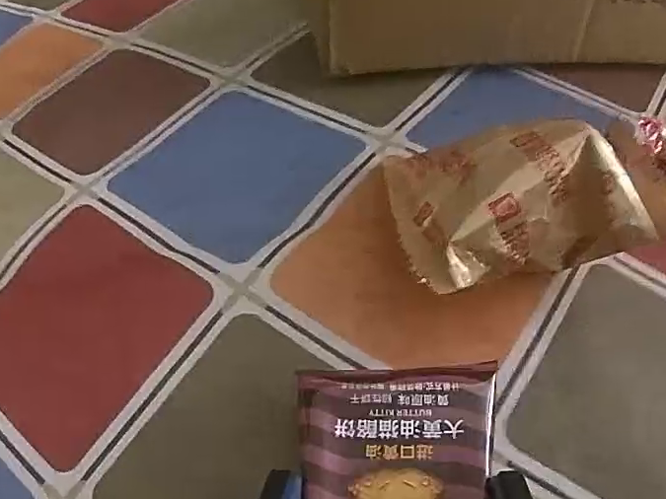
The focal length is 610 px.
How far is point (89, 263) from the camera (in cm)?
16.9
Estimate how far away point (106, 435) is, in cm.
14.1
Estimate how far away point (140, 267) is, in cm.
16.9
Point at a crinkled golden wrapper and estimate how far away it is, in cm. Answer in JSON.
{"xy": [536, 195], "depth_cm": 14.2}
